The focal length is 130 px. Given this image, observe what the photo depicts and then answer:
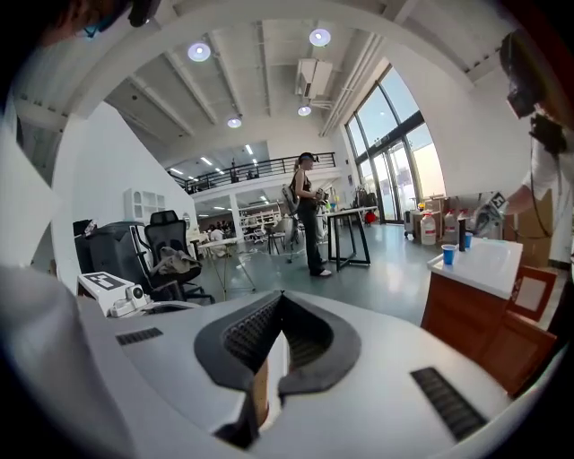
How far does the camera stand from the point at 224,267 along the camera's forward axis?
260.9 cm

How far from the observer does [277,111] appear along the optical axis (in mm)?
5342

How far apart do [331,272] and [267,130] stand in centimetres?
682.6

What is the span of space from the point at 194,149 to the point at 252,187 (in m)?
3.79

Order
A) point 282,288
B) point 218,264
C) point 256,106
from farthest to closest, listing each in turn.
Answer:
point 256,106 > point 218,264 > point 282,288

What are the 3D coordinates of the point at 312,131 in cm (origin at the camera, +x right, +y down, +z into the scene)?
(149.2, -473.2, 593.7)

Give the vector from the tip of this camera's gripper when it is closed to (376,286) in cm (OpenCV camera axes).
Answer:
(92.9, 54.8, 101.6)

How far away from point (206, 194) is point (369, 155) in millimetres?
6971

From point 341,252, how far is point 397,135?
3.54m

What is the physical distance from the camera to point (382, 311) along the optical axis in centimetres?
78.9

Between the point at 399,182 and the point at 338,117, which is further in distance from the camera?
the point at 338,117

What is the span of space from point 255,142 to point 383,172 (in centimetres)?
566.3

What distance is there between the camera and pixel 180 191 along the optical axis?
3596 millimetres

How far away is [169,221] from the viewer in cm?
140.4

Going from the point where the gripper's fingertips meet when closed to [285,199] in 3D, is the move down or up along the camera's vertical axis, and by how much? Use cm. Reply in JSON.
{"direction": "up", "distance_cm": 39.3}

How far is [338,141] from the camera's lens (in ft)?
17.44

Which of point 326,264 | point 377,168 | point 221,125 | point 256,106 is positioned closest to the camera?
point 326,264

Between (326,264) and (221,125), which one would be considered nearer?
(326,264)

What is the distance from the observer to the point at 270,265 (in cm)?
233.2

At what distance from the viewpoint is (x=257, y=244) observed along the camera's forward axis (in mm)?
4738

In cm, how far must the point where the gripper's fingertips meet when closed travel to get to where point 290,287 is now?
153.5

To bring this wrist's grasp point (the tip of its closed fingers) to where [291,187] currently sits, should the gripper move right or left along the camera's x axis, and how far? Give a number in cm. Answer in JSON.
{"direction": "right", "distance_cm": 11.3}

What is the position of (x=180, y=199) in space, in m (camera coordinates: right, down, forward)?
(-3.053, -0.785, 3.481)

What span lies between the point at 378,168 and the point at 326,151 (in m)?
3.04

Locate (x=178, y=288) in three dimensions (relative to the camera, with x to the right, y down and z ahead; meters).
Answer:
(-0.350, 0.210, 0.365)

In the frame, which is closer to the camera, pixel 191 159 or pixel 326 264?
pixel 326 264

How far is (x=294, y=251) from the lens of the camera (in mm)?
3020
